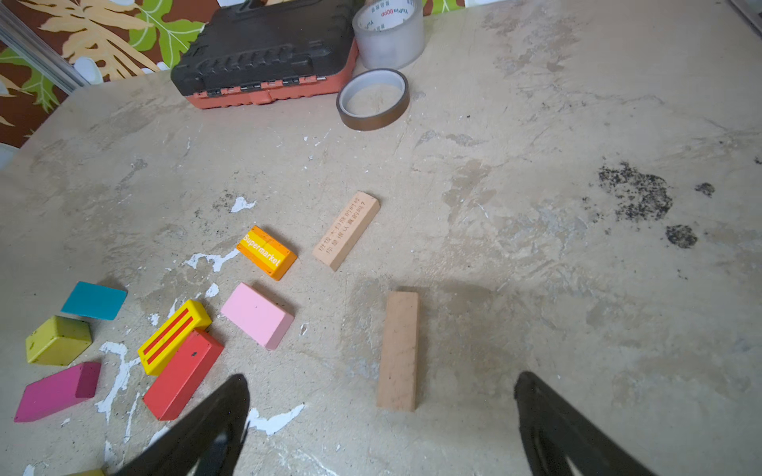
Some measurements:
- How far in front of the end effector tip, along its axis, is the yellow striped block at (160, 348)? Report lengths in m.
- 0.111 meters.
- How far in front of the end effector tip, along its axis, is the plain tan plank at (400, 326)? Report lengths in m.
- 0.089 meters.
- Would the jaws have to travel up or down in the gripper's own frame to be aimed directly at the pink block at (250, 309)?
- Down.
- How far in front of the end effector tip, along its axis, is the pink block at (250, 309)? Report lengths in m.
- 0.121 meters.
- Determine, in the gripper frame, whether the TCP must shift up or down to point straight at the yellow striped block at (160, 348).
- Down.
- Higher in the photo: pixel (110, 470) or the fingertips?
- The fingertips.
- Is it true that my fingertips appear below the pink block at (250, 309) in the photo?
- Yes.
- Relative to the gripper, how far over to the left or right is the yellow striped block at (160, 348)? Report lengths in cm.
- Left by 19.2 centimeters.
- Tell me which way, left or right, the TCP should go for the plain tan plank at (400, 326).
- Right.
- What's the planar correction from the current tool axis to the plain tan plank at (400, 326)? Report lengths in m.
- Right by 0.017 meters, down by 0.059 meters.
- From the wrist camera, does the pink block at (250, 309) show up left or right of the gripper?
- Left.
